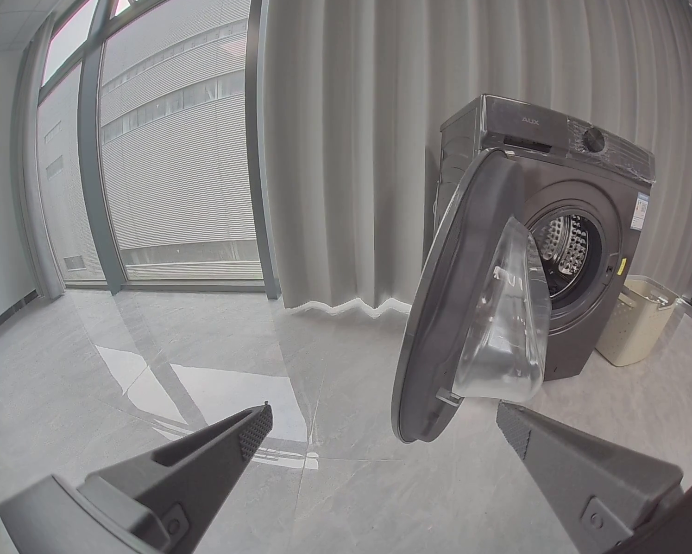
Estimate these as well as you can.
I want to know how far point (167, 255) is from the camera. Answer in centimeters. about 144.1 cm
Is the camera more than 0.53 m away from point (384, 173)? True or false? true
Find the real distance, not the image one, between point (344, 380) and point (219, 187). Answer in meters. about 1.137 m
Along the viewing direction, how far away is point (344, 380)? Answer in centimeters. about 78.9 cm
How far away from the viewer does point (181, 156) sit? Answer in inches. about 44.2 in
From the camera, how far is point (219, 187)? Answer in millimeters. about 1182 mm
